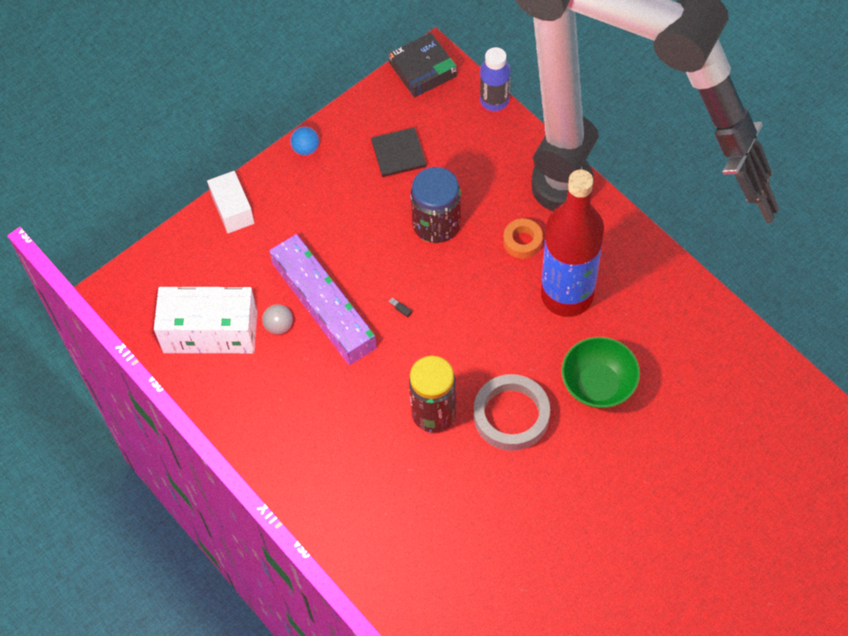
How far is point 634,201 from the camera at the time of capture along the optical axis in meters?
2.971

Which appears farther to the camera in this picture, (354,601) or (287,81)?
(287,81)

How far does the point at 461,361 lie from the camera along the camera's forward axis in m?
2.147

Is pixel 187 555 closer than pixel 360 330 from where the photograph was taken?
No

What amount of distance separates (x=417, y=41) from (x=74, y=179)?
95.7cm

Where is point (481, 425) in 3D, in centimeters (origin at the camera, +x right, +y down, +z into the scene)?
(7.8, 14.5, 207.6)

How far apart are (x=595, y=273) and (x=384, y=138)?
42.1 cm

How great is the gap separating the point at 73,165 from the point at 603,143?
3.447 ft

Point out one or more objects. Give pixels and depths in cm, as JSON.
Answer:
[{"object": "jar", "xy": [432, 393], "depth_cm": 198.8}]

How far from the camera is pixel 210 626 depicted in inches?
102.52

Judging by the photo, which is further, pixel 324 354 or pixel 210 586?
pixel 210 586

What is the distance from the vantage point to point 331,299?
215.1 cm

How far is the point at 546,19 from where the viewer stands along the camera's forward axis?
74.49 inches

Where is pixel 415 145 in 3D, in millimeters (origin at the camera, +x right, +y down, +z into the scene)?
(-13, -260, 2306)

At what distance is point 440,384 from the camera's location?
1994 millimetres

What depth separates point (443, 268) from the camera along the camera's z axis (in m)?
2.217

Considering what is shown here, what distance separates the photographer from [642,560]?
6.585 feet

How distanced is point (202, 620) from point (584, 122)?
1.091 meters
